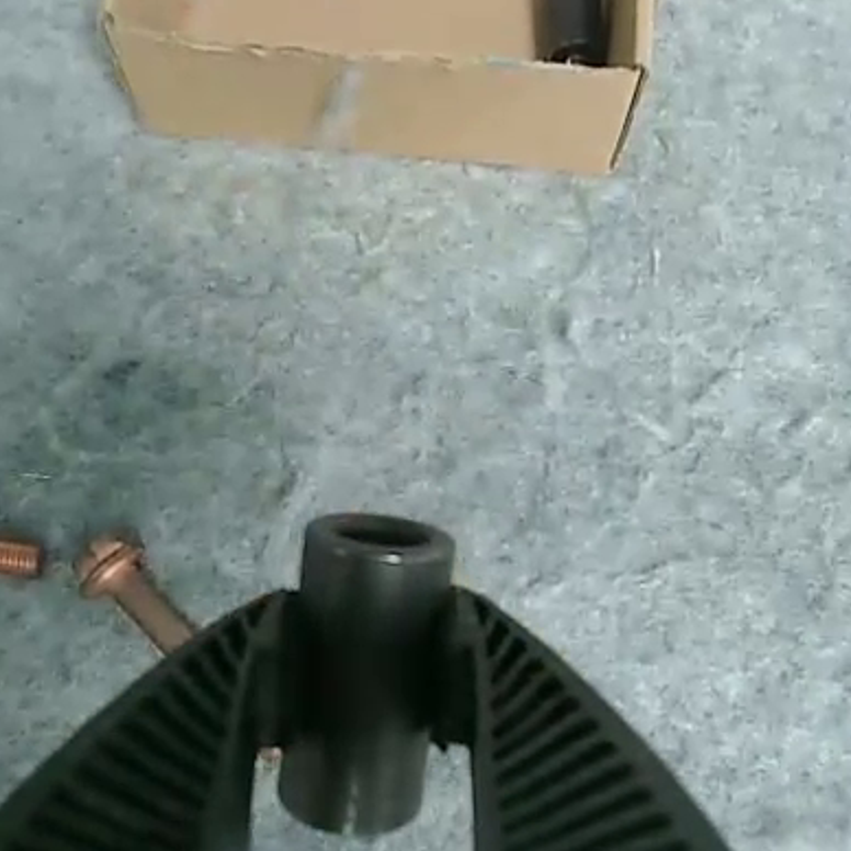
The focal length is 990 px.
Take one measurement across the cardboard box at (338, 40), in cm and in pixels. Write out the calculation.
Actual span ≈ 14.9 cm
Edges: (108, 40), (650, 40)
Span in pixels = 650 - 108 = 542 px
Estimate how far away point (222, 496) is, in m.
0.279
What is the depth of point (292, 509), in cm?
27.7
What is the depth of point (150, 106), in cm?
30.3
